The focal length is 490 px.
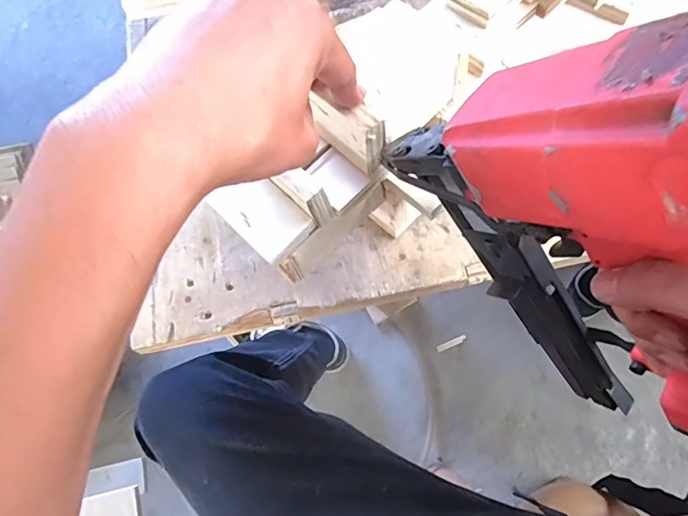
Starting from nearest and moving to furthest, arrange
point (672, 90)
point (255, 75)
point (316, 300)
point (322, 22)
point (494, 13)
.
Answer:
point (672, 90) → point (255, 75) → point (322, 22) → point (494, 13) → point (316, 300)

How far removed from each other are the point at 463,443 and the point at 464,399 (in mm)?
86

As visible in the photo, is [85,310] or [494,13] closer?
[85,310]

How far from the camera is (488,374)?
101.3cm

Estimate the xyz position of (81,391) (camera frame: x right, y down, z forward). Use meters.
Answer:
(-0.090, 0.046, 0.174)

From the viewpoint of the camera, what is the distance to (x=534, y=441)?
96.2 cm

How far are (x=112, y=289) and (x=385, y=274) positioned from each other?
0.289 metres

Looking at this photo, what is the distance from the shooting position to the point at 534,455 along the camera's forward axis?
0.956 m

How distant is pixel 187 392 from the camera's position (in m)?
0.482

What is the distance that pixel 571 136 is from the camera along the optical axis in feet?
0.548

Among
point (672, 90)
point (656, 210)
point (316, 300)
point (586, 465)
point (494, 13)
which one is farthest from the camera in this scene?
point (586, 465)

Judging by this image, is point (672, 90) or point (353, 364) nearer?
point (672, 90)

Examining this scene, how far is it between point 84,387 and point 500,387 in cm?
95.4

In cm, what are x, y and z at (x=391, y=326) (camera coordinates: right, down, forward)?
(10.6, 15.3, 107.3)

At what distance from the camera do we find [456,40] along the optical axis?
0.371 meters

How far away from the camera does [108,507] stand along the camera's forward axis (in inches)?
33.00

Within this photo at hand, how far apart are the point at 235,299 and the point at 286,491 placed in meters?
0.179

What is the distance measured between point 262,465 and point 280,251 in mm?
229

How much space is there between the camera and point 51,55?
4.695 feet

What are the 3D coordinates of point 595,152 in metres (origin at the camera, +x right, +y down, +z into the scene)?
(0.086, -0.036, 0.160)

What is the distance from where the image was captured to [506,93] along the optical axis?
0.206 m

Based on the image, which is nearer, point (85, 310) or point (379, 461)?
point (85, 310)

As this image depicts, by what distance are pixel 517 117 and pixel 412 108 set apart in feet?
0.636
